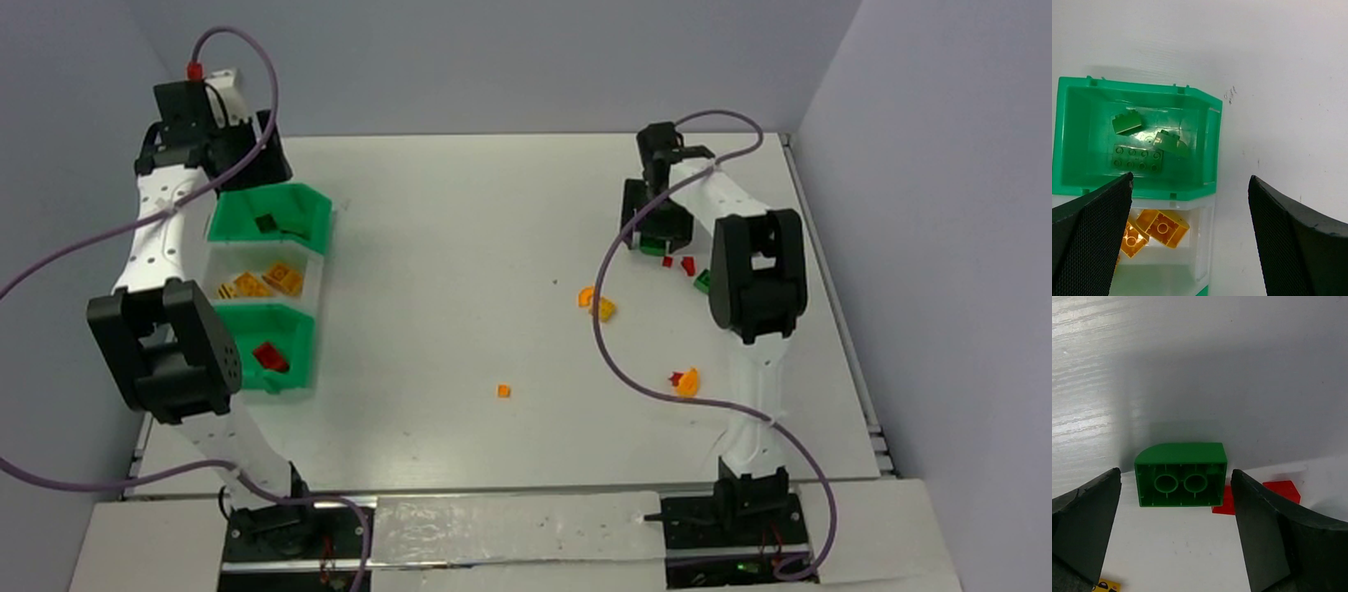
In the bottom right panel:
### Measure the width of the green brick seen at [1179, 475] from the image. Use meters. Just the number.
0.046

